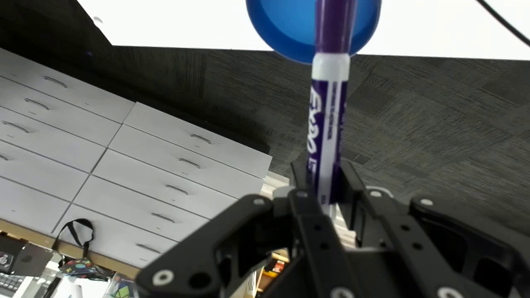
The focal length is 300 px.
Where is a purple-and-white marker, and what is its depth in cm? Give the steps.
Location: (328, 152)
Opposite edges: (310, 105), (344, 108)
Size in the image = √((344 − 310)² + (108 − 105)²) = 34 px
Real size ≈ 1.6 cm
Distance from the camera = focal length × real size ÷ size in the image = 300 × 1.6 ÷ 34 = 14.1 cm
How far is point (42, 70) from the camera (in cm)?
153.2
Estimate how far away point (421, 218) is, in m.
0.116
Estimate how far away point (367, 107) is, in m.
1.212
